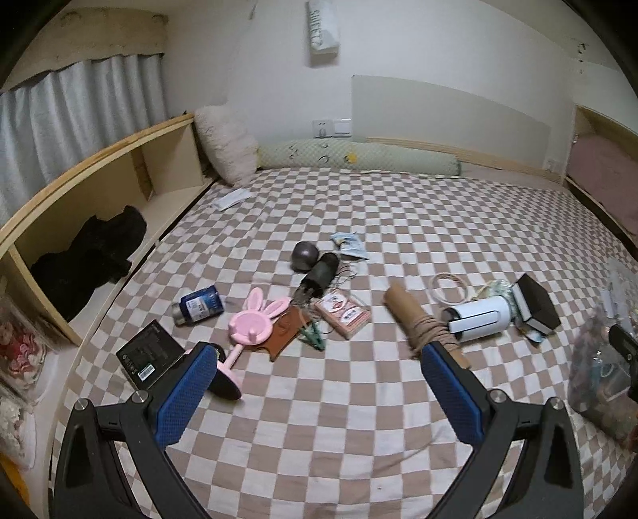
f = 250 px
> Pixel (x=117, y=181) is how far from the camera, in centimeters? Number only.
59.9
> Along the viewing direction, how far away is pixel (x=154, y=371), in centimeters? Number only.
27.7
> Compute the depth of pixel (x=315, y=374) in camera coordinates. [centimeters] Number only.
34.9
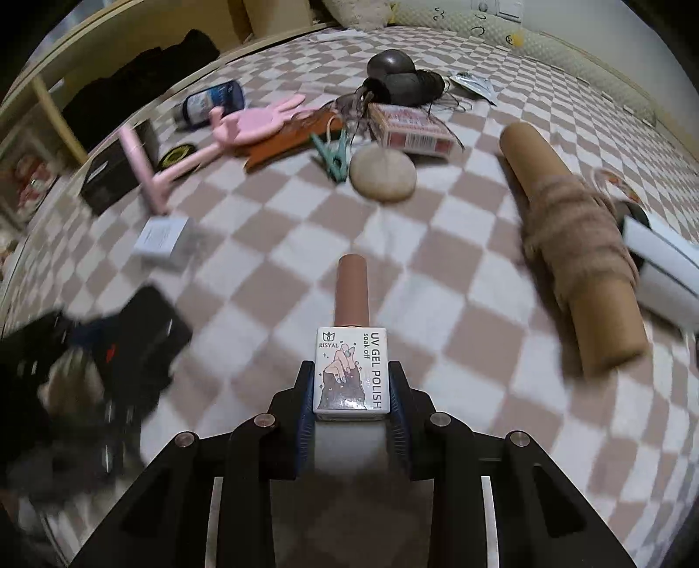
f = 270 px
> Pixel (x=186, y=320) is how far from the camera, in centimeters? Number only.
14.7
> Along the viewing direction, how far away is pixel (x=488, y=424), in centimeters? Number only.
10.4
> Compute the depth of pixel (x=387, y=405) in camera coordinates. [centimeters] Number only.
9.5
